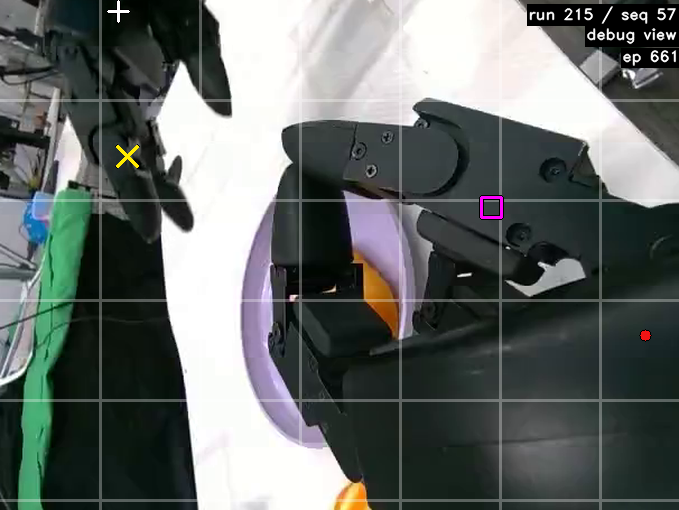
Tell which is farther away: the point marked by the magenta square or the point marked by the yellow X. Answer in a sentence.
Of the point marked by the magenta square and the point marked by the yellow X, the more distant from the viewpoint is the point marked by the yellow X.
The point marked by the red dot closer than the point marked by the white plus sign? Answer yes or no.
Yes
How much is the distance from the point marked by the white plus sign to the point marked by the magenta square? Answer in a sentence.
The distance separating the point marked by the white plus sign and the point marked by the magenta square is roughly 22.2 centimeters.
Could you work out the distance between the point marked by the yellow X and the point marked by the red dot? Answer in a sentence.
Going straight from the point marked by the yellow X to the point marked by the red dot covers 23.7 centimeters.
